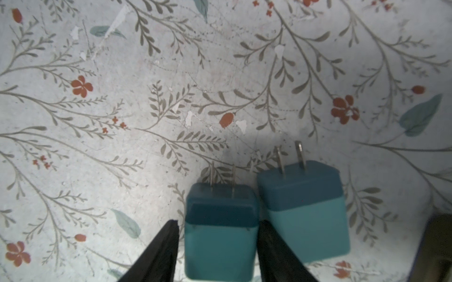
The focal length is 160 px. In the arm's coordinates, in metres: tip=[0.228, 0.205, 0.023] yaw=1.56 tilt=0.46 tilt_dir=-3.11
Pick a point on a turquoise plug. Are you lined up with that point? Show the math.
Turquoise plug: pixel (302, 194)
Spot straight below the gripper: (221, 229)
Gap right in the image ≈ 0.044 m
Gap up in the image ≈ 0.023 m
Image right, in the arm's axes = (cos(yaw), sin(yaw)) = (cos(1.56), sin(1.56)) = (0.011, 1.000)
Image up, in the arm's axes = (-sin(yaw), cos(yaw)) = (-1.000, 0.011)
Move = gap right · image right + gap up · image up = 0.044 · (0.011, 1.000) + 0.023 · (-1.000, 0.011) = (-0.023, 0.044) m
Goal = tip + move = (0.228, 0.205) + (-0.023, 0.044) = (0.205, 0.249) m
Distance to move = √((-0.023)² + 0.044²) = 0.050 m
Lined up (within 0.02 m)? 0.050 ≥ 0.02, so no
